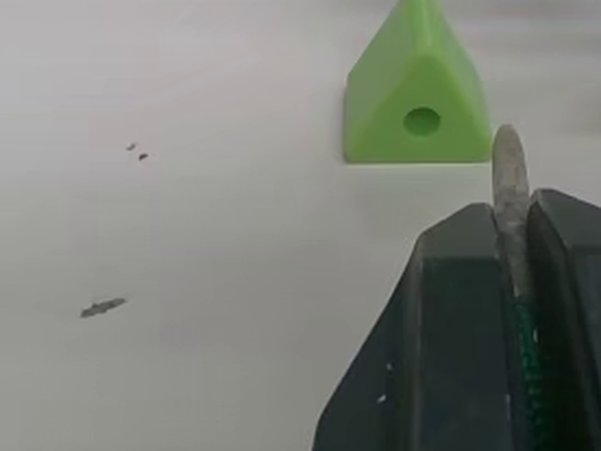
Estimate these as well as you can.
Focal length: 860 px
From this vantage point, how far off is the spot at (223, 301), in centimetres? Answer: 16.1 centimetres.
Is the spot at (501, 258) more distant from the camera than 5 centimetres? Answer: Yes.
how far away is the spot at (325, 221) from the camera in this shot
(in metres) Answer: 0.176 metres.
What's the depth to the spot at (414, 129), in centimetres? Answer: 18.2 centimetres.
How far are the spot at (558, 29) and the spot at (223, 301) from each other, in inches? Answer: 4.8 inches.
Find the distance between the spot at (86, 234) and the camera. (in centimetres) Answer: 17.6 centimetres.
